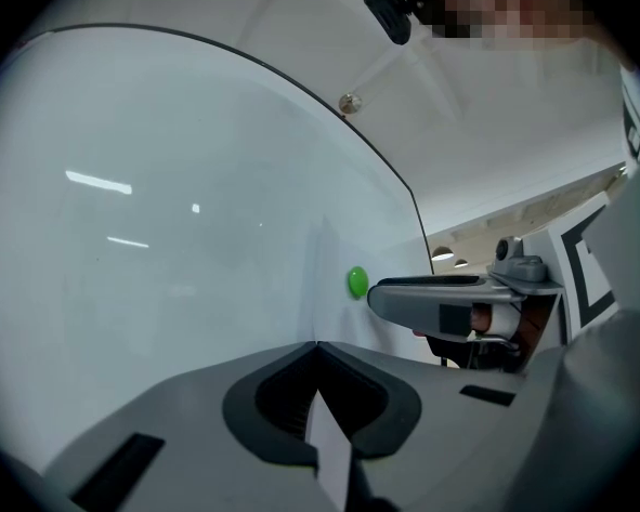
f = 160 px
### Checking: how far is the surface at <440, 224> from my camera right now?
213.0 cm

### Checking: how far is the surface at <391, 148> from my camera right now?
217.8 cm

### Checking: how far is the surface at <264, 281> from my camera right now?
9.9 cm

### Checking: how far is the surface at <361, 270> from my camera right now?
16.0 cm

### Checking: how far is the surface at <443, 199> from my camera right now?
210.9 cm

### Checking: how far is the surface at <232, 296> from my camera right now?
8.4 cm

